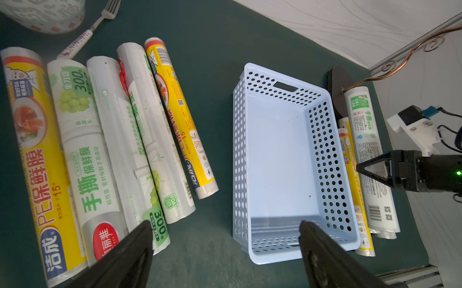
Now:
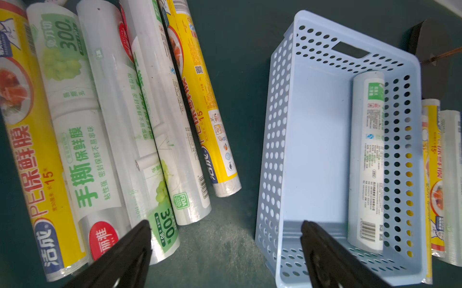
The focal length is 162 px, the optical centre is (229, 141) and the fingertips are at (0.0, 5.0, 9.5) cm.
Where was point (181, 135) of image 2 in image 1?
[168, 150]
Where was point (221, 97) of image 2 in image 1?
[198, 121]
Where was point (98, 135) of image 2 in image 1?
[101, 153]
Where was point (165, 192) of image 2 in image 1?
[156, 197]
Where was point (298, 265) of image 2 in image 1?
[267, 246]
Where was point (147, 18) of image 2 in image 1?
[141, 68]
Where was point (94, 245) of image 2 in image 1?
[97, 244]
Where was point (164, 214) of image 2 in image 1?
[157, 214]
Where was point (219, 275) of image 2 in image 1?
[205, 273]
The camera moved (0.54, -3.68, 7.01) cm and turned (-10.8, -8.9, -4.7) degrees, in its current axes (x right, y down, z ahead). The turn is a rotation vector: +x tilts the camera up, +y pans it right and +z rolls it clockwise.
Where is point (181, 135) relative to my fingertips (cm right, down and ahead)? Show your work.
Match in image 1: (168, 150)
Lens distortion: small, but non-square pixels can throw off triangulation
Depth by eye ≈ 20.2 cm
Right of the camera = (x − centre x) × depth / focal length = (181 − 229) × 20.2 / 162 = -6.0 cm
Down from the camera = (y − centre y) × depth / focal length = (135 − 141) × 20.2 / 162 = -0.7 cm
Offset = (right, down, depth) − fingertips = (-6.0, -0.7, 20.2) − (0.0, 5.0, 9.5) = (-6.0, -5.7, 10.7) cm
Between the fingers? no
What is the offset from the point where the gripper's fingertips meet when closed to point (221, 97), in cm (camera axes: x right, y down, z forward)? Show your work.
Match in image 1: (198, 121)
Lens distortion: small
Without the rotation = (198, 121) rotated by (10.8, 8.9, 4.7) degrees = (226, 88)
Parallax in y = 88 − 97 = -9 px, too small to triangulate
Depth by eye ≈ 26.8 cm
Right of the camera ≈ -1.3 cm
Down from the camera ≈ -6.8 cm
Offset = (right, down, depth) − fingertips = (-1.3, -6.8, 26.8) − (0.0, 5.0, 9.5) = (-1.3, -11.8, 17.3) cm
Between the fingers? no
